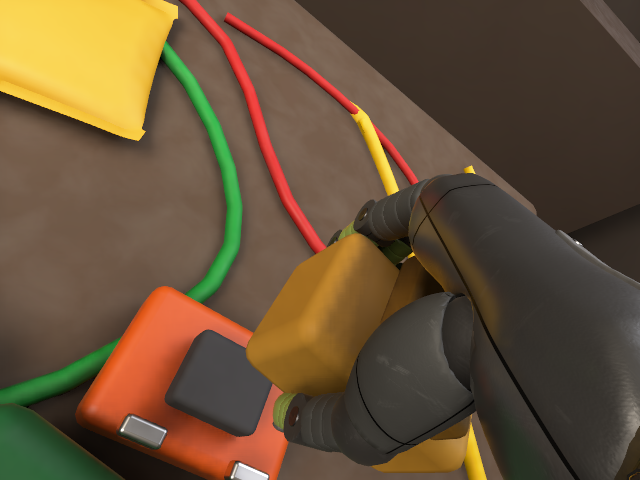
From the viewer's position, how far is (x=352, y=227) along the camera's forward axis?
18.7 cm

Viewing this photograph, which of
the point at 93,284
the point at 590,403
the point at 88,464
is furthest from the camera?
the point at 93,284

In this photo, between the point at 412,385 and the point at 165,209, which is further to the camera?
the point at 165,209

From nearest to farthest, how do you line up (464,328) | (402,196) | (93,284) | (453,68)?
1. (464,328)
2. (402,196)
3. (93,284)
4. (453,68)

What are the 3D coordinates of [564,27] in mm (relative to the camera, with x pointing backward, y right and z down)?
(-1246, 726, -631)

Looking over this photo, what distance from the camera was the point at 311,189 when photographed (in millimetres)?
487

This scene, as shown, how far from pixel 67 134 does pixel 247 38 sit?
0.270 metres

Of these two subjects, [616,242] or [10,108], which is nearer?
[10,108]

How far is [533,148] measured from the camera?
5.162 feet

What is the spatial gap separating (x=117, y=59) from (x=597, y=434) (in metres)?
0.435

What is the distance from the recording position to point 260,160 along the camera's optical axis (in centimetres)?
46.3

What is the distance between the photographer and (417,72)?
4.853ft

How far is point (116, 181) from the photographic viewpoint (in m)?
0.364

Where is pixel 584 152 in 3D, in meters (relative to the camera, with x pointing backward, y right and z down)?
(-1.527, 0.962, -0.318)

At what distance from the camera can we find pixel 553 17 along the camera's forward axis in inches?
48.63

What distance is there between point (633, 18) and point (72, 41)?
5.873ft

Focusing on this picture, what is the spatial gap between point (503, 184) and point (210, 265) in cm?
57.8

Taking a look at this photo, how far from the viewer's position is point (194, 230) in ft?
1.265

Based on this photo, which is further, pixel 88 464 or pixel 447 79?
pixel 447 79

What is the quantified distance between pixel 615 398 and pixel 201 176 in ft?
1.295

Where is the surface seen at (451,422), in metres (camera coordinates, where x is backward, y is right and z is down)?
(-0.101, 0.032, 0.044)

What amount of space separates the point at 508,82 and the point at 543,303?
1.561m

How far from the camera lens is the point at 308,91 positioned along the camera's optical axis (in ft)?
1.824
